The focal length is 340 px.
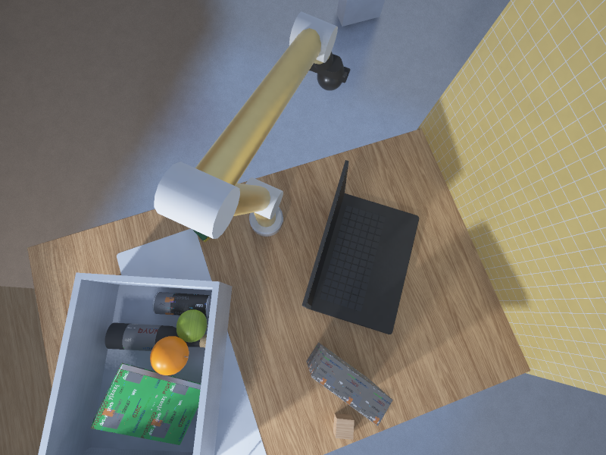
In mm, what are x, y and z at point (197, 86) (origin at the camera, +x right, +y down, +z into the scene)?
(-630, -838, 2054)

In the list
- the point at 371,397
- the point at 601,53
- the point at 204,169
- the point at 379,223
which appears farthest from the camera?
the point at 379,223

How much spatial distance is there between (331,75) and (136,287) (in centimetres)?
71.9

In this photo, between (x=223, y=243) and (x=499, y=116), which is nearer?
(x=499, y=116)

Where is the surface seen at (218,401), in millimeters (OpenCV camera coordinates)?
(-200, 411, 814)

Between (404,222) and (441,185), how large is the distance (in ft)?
0.537

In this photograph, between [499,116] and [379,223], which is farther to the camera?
[379,223]

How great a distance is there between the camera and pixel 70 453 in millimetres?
725

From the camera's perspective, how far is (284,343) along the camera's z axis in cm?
87.2

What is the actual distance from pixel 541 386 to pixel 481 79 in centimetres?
173.2

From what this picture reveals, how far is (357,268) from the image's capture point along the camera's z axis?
910 mm

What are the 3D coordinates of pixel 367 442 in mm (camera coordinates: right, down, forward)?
(309, 1036, 1661)

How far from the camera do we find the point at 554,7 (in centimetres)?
53.9

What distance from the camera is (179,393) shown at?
751 millimetres

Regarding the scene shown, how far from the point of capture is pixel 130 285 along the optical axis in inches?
34.80

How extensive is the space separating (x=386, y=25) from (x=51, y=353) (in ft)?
7.876

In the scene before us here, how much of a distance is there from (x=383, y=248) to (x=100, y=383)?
0.776 m

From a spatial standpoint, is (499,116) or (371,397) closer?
(371,397)

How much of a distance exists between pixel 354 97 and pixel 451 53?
2.321ft

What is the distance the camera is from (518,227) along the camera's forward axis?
76.5 centimetres

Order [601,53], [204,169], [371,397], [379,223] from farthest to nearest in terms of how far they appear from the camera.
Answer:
[379,223], [371,397], [601,53], [204,169]

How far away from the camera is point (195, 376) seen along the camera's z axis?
0.842 metres

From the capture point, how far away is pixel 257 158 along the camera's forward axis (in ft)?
6.452
